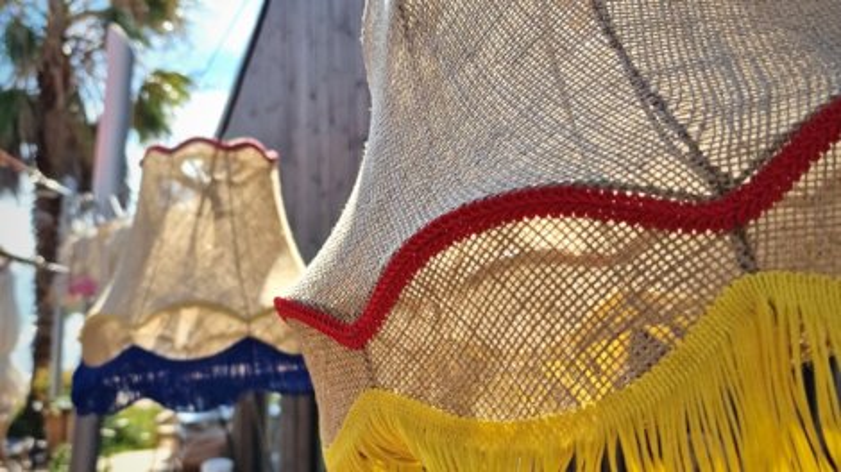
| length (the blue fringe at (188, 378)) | 0.33 meters |
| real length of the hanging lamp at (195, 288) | 0.39 meters |
